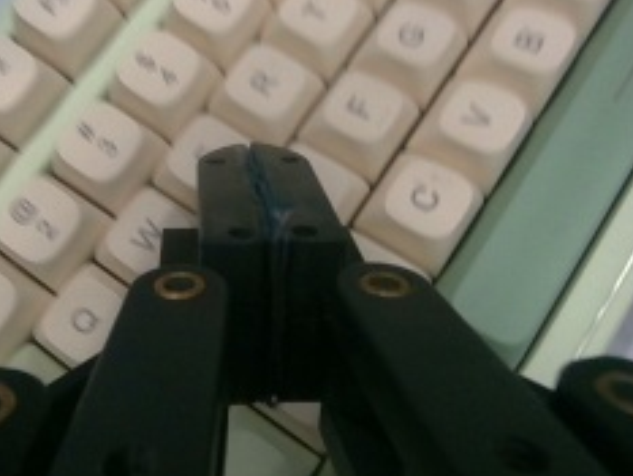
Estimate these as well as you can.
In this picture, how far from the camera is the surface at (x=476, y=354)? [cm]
Around 6.8 cm

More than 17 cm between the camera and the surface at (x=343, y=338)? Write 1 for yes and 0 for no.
0

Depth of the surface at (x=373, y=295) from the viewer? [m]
Around 0.077 m

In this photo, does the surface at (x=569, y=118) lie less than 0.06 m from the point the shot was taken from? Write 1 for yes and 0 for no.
0

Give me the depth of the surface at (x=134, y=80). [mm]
Around 110 mm

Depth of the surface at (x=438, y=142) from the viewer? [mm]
Around 113 mm

